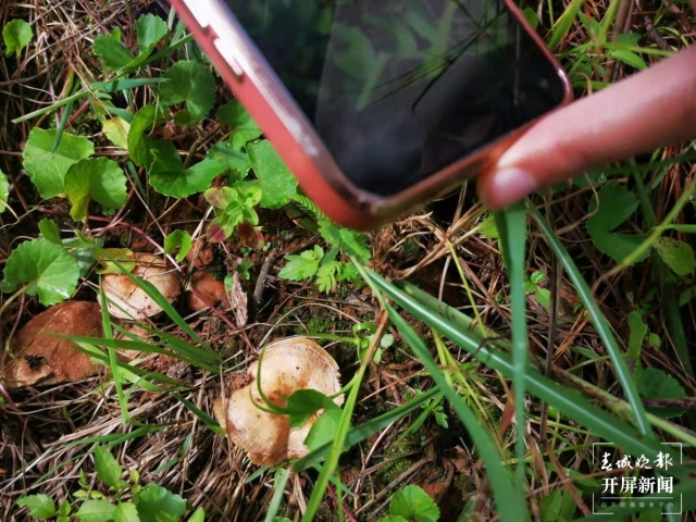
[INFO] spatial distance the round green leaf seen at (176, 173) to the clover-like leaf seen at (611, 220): 20 cm
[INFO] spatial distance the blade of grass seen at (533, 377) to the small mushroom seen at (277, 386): 12 cm
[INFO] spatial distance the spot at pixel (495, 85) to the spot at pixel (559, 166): 4 cm
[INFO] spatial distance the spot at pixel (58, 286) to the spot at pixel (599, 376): 24 cm
